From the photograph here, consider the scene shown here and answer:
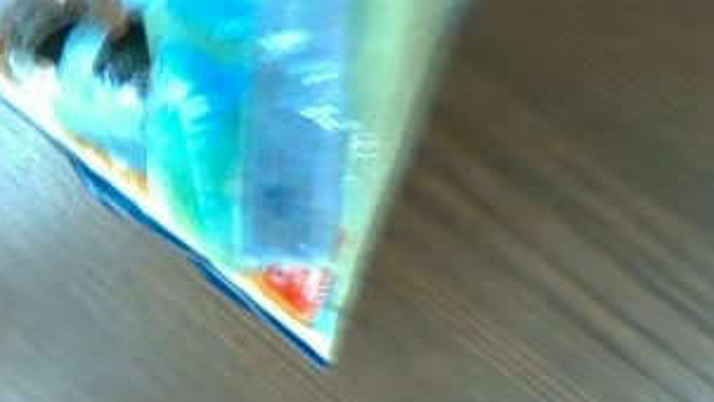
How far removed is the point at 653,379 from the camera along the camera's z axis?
0.657ft

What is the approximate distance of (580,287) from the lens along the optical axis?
0.665 feet

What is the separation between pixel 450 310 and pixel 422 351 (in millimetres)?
16

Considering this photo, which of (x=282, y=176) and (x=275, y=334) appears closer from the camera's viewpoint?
(x=282, y=176)

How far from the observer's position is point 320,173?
0.164m

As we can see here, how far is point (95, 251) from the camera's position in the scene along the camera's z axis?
27.4cm

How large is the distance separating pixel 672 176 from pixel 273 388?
142 mm

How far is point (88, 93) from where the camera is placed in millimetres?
208

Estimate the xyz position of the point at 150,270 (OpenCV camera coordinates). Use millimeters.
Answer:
(-71, 24, 265)

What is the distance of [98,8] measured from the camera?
21.8 cm

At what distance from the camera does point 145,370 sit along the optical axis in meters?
0.277

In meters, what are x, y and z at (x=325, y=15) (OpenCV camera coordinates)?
(-0.006, -0.037, 0.152)

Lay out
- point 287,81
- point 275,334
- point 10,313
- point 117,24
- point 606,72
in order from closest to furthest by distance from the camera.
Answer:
point 287,81 → point 606,72 → point 117,24 → point 275,334 → point 10,313

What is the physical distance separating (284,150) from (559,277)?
0.287 ft

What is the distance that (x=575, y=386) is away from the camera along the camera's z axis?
210 mm

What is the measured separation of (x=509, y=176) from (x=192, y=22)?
0.305 feet

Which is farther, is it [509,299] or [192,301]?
[192,301]

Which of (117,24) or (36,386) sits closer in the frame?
(117,24)

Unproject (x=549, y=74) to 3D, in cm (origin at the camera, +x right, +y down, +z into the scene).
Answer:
(4.9, -3.2, 19.3)

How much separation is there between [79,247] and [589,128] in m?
0.182

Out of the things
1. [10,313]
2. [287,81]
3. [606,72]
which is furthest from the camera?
[10,313]

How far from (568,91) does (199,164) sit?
0.306ft

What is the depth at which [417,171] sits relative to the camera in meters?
0.215
